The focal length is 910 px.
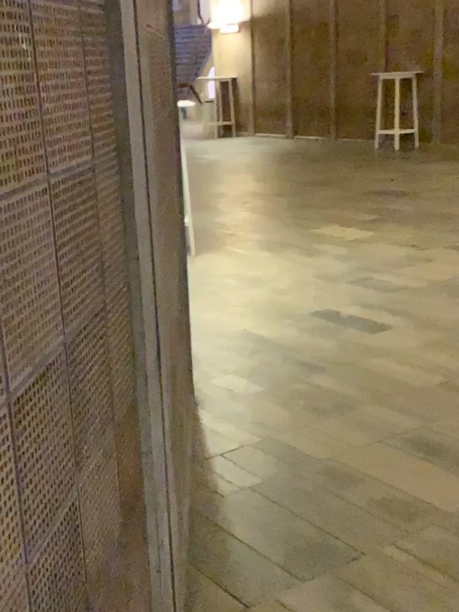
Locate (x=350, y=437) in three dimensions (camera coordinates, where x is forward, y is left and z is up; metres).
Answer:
(3.66, -0.49, -0.53)

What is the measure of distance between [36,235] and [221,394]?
2.87 m

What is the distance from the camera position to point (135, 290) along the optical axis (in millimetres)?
1871

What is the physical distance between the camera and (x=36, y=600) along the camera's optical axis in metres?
1.28

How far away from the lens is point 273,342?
15.7 feet

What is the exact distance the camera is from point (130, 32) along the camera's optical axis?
5.80ft

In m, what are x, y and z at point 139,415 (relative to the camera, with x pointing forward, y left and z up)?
(1.93, 0.19, -0.23)

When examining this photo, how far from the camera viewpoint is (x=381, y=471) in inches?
132

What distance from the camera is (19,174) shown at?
4.08 feet

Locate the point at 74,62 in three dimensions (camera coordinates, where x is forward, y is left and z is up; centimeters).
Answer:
(148, 25, 39)

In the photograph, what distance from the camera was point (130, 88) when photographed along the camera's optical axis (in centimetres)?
177

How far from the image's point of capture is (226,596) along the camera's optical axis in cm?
259

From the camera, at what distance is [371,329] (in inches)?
196
